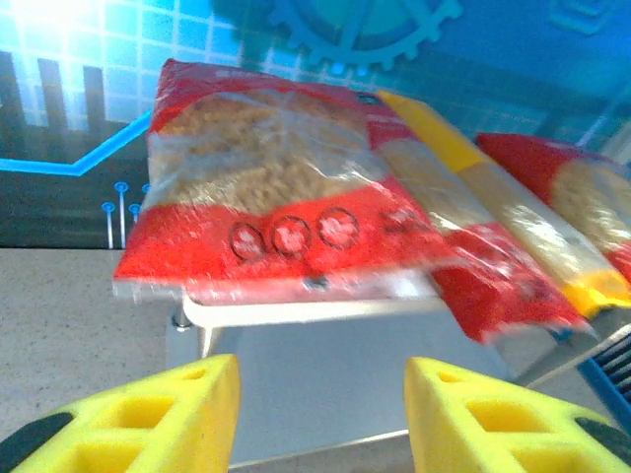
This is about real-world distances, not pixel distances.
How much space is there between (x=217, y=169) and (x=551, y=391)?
0.74 meters

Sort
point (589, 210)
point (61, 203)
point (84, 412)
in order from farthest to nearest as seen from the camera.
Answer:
point (61, 203) → point (589, 210) → point (84, 412)

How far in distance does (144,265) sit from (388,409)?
0.41 meters

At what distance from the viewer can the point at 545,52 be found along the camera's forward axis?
0.57 m

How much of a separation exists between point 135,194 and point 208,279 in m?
0.45

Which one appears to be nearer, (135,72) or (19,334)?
(135,72)

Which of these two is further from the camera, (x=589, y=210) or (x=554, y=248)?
(x=589, y=210)

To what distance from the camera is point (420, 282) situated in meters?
0.25

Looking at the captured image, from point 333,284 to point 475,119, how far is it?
545 mm

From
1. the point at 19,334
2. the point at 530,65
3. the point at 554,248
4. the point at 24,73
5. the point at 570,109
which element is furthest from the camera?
the point at 570,109

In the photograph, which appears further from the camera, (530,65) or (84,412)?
(530,65)

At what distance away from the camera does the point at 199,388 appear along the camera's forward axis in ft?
0.23

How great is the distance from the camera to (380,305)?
233mm

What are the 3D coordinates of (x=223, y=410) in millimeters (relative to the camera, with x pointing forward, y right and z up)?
(80, -19, -37)

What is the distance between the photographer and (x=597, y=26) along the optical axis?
56.4cm

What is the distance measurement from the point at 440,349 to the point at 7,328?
1.961ft

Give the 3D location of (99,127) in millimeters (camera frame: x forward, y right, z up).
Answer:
(485, -276, 138)

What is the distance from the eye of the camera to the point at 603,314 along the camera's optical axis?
0.45 m

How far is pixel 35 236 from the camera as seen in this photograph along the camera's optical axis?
572 mm

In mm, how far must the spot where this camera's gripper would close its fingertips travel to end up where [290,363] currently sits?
427

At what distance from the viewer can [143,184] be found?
1.836ft

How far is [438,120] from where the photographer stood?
1.348 feet

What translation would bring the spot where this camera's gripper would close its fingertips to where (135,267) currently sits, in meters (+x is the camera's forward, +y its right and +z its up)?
(0.084, -0.085, 0.020)

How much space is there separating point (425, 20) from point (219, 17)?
0.862 feet

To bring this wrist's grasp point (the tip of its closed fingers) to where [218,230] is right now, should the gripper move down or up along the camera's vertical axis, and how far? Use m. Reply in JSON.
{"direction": "up", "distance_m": 0.037}

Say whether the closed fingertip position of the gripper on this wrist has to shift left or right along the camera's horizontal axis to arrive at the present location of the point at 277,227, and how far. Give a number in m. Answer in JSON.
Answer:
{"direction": "left", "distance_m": 0.021}

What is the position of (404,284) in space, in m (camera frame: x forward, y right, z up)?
(0.245, 0.057, -0.031)
